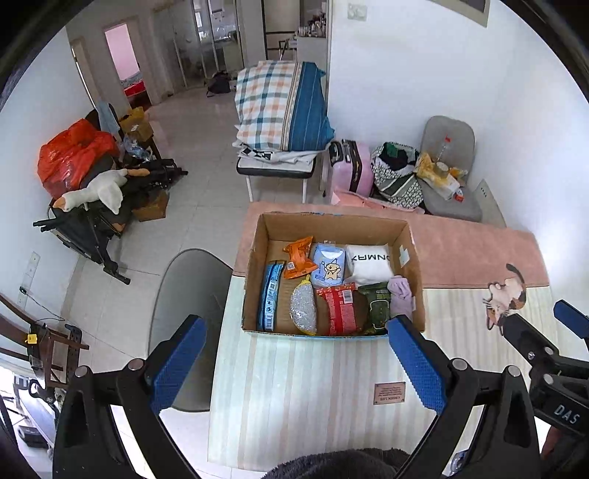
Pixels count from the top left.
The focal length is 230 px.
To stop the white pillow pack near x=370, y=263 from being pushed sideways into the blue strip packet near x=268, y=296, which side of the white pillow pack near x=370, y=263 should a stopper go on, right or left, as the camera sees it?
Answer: left
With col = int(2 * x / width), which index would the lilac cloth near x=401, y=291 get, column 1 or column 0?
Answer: column 1
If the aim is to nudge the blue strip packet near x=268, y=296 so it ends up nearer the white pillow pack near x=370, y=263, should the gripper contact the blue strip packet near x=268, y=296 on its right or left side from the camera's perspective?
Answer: left
